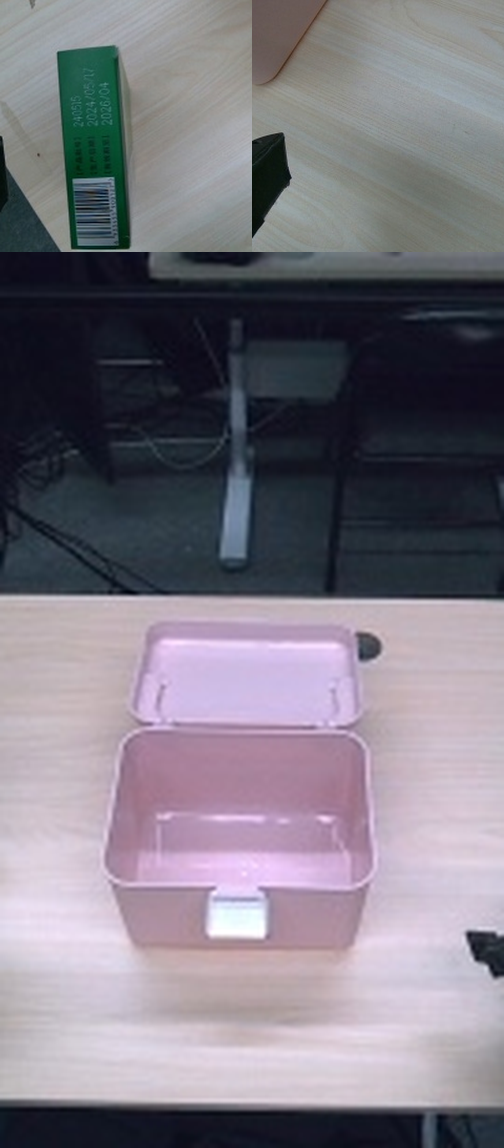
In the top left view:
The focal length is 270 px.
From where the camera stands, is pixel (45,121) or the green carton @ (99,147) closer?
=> The green carton @ (99,147).
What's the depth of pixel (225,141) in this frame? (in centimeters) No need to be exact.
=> 26 centimeters.
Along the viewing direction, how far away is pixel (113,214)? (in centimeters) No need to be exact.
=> 12 centimeters.
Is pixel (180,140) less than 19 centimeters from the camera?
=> No.
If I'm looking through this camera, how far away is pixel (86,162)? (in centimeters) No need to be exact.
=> 12 centimeters.
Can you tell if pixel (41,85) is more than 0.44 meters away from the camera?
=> No.
